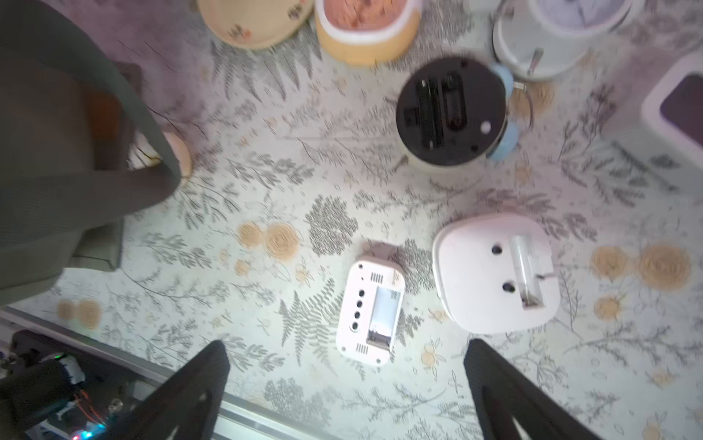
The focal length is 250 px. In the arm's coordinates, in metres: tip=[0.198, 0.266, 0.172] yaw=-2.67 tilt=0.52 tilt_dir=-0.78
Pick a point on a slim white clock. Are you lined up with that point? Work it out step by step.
Slim white clock: pixel (370, 312)
Spot straight below the gripper: (375, 278)
Error right in the picture ≈ -0.005 m
Error up in the picture ≈ -0.031 m
Picture right, in the arm's axes = (cos(yaw), sin(yaw)) = (cos(-2.67), sin(-2.67)) = (-0.891, -0.454)
Picture up, in the arm's axes = (-sin(yaw), cos(yaw)) = (0.454, -0.891)
Move = error right * picture right + error up * picture up = -0.005 * (-0.891, -0.454) + (-0.031) * (0.454, -0.891) = (-0.010, 0.030) m
Goal = tip + move = (0.198, 0.266) + (-0.010, 0.030) = (0.188, 0.296) m
Length of the move = sqrt((-0.010)^2 + 0.030^2) = 0.032 m
Lined up (within 0.02 m)? 0.032 >= 0.02, so no
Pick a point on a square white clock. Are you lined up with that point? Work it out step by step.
Square white clock: pixel (494, 273)
Spot straight below the gripper: (375, 278)
Error right in the picture ≈ 0.099 m
Error up in the picture ≈ 0.010 m
Picture right, in the arm's axes = (cos(yaw), sin(yaw)) = (cos(-2.67), sin(-2.67)) = (-0.891, -0.454)
Picture up, in the arm's axes = (-sin(yaw), cos(yaw)) = (0.454, -0.891)
Move = error right * picture right + error up * picture up = 0.099 * (-0.891, -0.454) + 0.010 * (0.454, -0.891) = (-0.084, -0.054) m
Goal = tip + move = (0.198, 0.266) + (-0.084, -0.054) = (0.114, 0.212) m
Length of the move = sqrt((-0.084)^2 + (-0.054)^2) = 0.100 m
Lined up (within 0.02 m)? 0.100 >= 0.02, so no
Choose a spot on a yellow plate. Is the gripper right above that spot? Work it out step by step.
Yellow plate: pixel (251, 19)
Spot straight below the gripper: (375, 278)
Error right in the picture ≈ -0.145 m
Error up in the picture ≈ 0.267 m
Picture right, in the arm's axes = (cos(yaw), sin(yaw)) = (cos(-2.67), sin(-2.67)) = (-0.891, -0.454)
Picture up, in the arm's axes = (-sin(yaw), cos(yaw)) = (0.454, -0.891)
Move = error right * picture right + error up * picture up = -0.145 * (-0.891, -0.454) + 0.267 * (0.454, -0.891) = (0.250, -0.172) m
Goal = tip + move = (0.198, 0.266) + (0.250, -0.172) = (0.448, 0.094) m
Length of the move = sqrt(0.250^2 + (-0.172)^2) = 0.303 m
Lined up (within 0.02 m)? 0.303 >= 0.02, so no
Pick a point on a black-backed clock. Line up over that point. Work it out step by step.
Black-backed clock: pixel (450, 114)
Spot straight below the gripper: (375, 278)
Error right in the picture ≈ 0.061 m
Error up in the picture ≈ 0.131 m
Picture right, in the arm's axes = (cos(yaw), sin(yaw)) = (cos(-2.67), sin(-2.67)) = (-0.891, -0.454)
Picture up, in the arm's axes = (-sin(yaw), cos(yaw)) = (0.454, -0.891)
Move = error right * picture right + error up * picture up = 0.061 * (-0.891, -0.454) + 0.131 * (0.454, -0.891) = (0.005, -0.144) m
Goal = tip + move = (0.198, 0.266) + (0.005, -0.144) = (0.203, 0.122) m
Length of the move = sqrt(0.005^2 + (-0.144)^2) = 0.144 m
Already lined up (within 0.02 m)? 0.144 >= 0.02, so no
